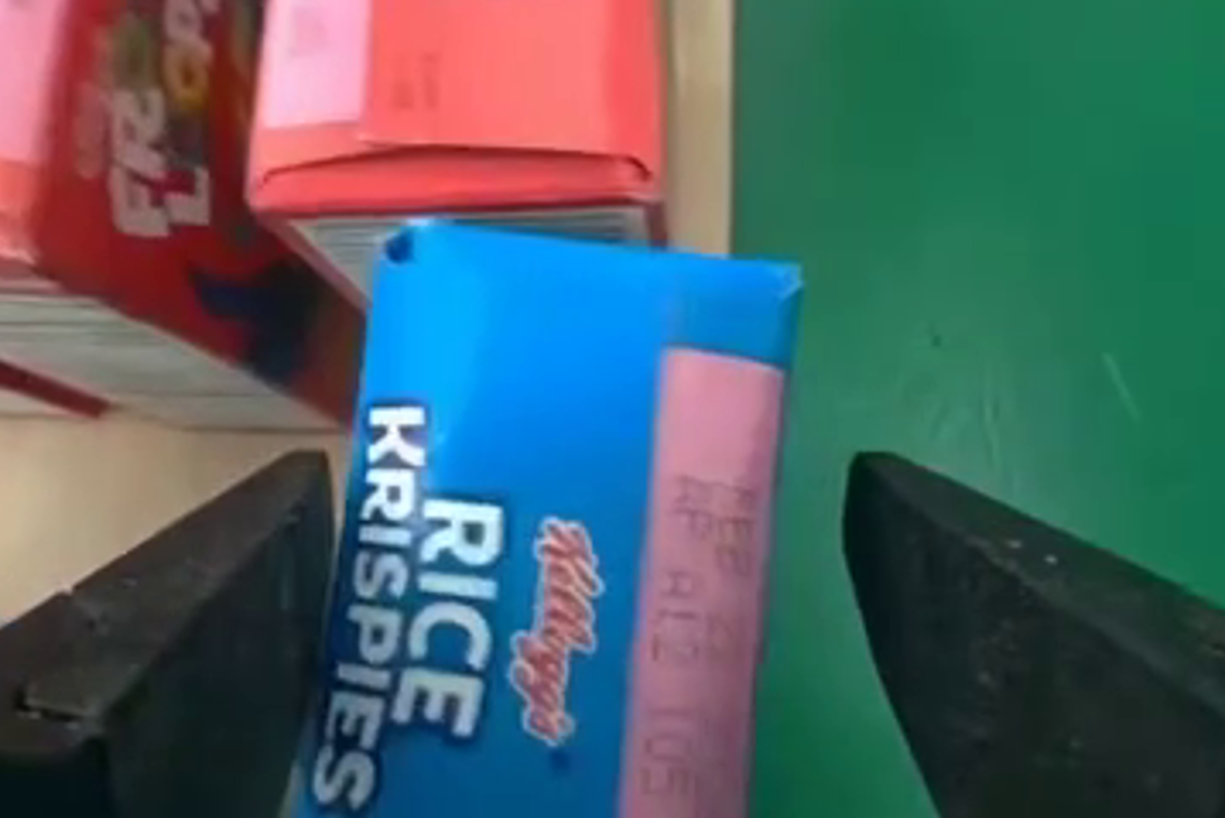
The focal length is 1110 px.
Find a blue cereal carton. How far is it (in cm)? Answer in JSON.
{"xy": [556, 545], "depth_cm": 9.1}
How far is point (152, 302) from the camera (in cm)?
14.2
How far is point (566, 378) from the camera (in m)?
0.094
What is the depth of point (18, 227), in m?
0.117
